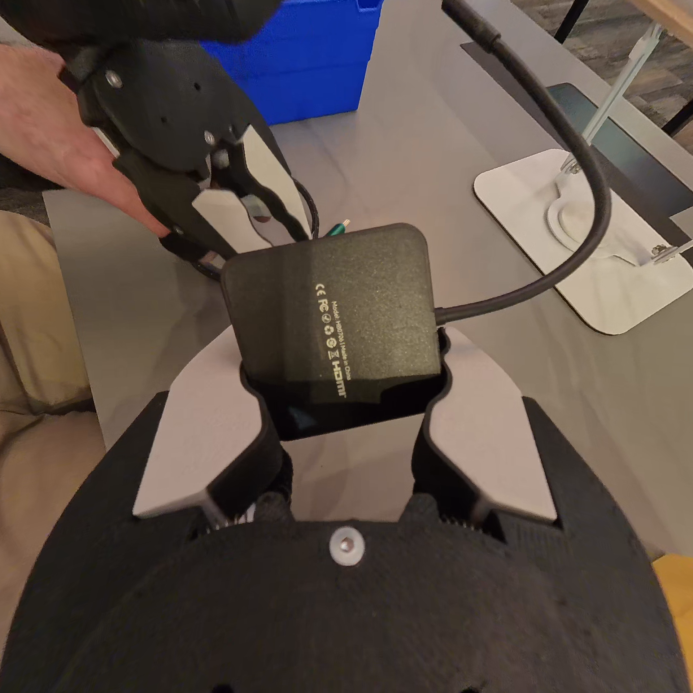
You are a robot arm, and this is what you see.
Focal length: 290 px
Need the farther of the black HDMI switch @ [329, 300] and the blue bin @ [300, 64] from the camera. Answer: blue bin
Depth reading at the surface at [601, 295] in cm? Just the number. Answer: 29.3
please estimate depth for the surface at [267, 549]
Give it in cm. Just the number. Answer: 4.9
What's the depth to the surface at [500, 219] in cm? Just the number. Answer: 31.8
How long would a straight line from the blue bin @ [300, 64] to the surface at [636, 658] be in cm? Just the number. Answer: 42.0
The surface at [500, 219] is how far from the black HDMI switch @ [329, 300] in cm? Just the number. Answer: 31.6
